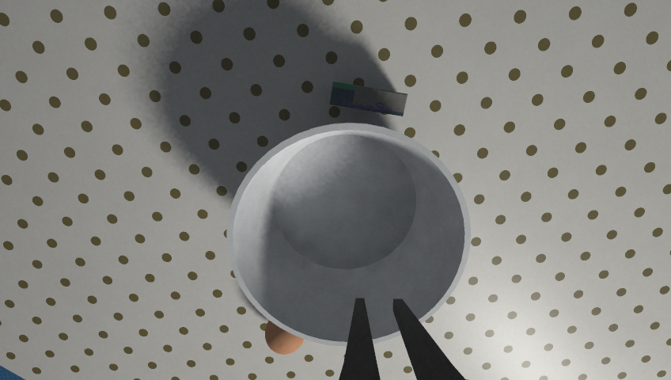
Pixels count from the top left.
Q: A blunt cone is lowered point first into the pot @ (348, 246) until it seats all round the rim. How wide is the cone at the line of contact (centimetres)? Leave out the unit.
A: 16.8
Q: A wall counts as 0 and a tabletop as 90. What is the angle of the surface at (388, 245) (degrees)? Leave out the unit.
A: 90
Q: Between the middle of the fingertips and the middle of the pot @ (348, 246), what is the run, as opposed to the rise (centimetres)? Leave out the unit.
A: 1.5
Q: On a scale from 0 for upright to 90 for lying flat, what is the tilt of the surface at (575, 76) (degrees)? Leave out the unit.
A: 90
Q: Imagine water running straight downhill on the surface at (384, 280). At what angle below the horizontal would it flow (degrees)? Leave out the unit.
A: 80
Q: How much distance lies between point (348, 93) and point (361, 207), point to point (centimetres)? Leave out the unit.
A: 11.5
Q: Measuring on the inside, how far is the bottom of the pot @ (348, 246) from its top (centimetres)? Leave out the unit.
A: 8.9
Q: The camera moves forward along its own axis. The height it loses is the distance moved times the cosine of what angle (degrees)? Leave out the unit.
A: 16
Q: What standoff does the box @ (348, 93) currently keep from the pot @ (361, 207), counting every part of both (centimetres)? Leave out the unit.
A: 1.2
